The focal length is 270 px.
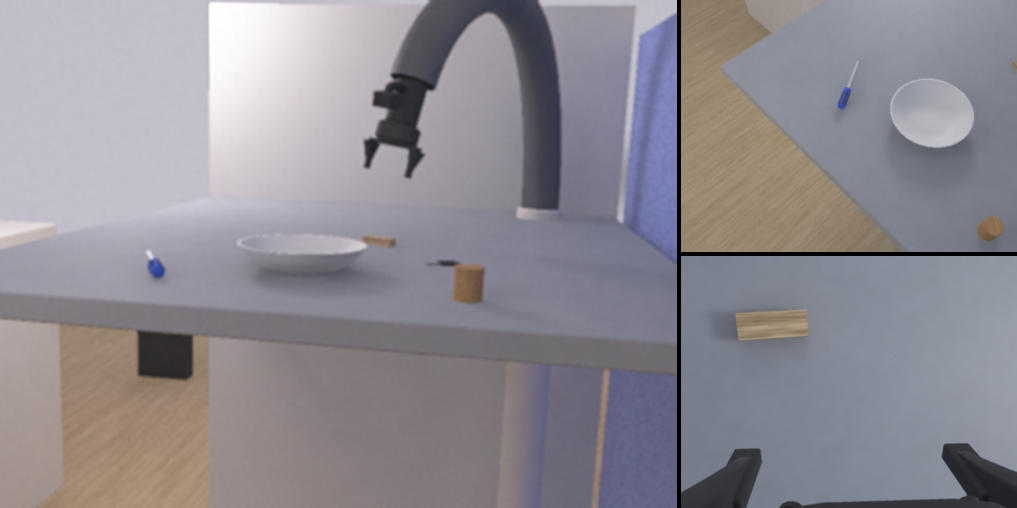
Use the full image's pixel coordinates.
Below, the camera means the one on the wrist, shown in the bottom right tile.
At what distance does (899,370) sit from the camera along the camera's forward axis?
217mm

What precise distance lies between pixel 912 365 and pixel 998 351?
0.078m

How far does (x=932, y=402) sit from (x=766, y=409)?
0.134 m

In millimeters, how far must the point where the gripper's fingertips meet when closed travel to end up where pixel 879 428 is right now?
117

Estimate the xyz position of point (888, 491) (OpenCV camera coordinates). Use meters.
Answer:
(0.033, 0.092, 0.227)

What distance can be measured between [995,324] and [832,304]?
0.455 feet

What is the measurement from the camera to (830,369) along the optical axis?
205 mm

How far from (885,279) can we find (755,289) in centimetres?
9.7

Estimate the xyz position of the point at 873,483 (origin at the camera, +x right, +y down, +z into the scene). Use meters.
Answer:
(0.020, 0.085, 0.223)

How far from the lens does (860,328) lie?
0.678 ft

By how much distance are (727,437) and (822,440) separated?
0.072m

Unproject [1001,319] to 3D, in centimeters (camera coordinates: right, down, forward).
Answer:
(12.8, -5.2, 23.2)

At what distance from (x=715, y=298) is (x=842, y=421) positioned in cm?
13.0

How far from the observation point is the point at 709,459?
193 millimetres

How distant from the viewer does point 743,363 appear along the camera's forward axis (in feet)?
0.625

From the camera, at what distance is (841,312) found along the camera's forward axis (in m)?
0.202

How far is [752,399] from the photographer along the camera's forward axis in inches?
7.66

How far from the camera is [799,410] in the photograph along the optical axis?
20.3cm

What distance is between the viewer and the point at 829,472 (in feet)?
0.702
